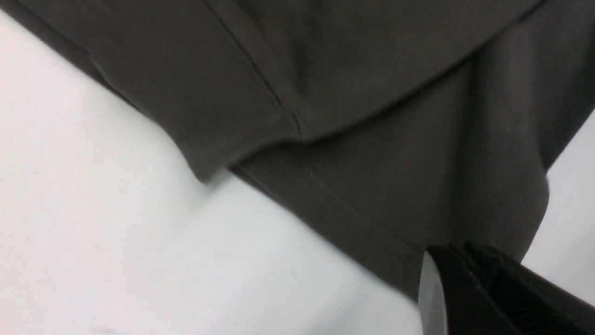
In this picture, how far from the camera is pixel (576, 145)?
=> Around 215 mm.
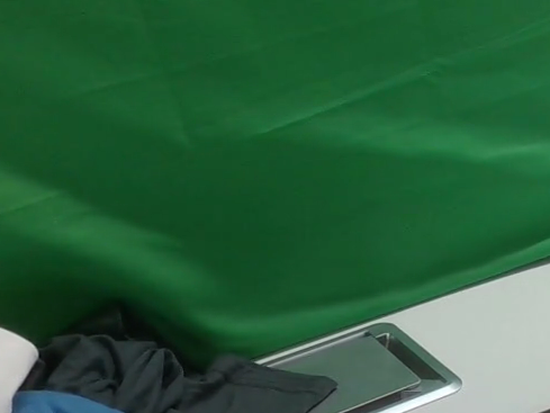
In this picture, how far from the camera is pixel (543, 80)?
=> Around 764 mm.
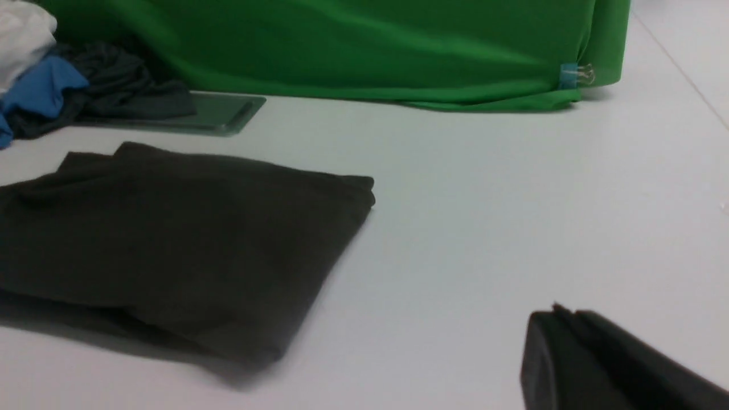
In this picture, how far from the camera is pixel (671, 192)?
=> Around 432 mm.
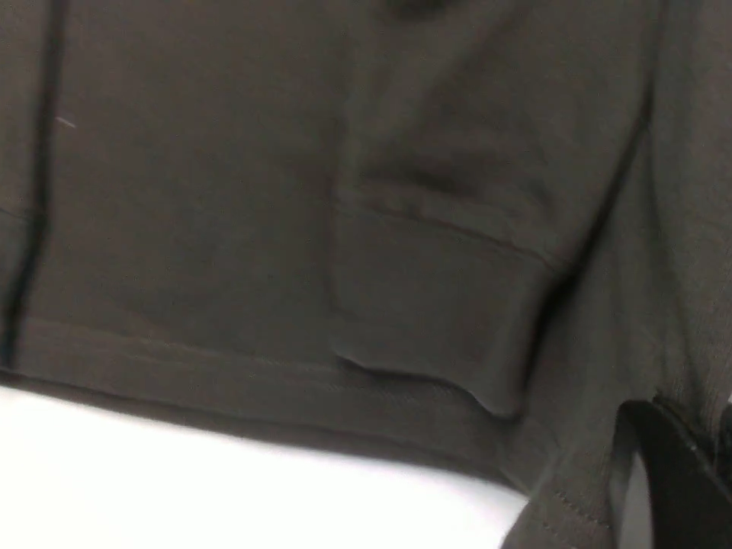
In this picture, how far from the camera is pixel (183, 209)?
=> Around 251 mm.
